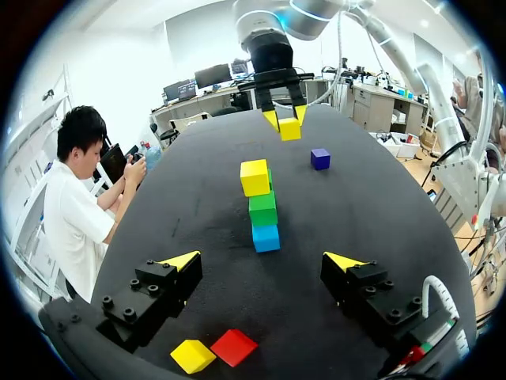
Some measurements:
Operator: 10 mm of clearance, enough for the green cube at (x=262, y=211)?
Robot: Nope
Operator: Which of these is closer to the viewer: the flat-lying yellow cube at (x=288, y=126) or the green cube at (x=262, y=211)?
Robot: In the comparison between the flat-lying yellow cube at (x=288, y=126) and the green cube at (x=262, y=211), the closer to the camera is the green cube.
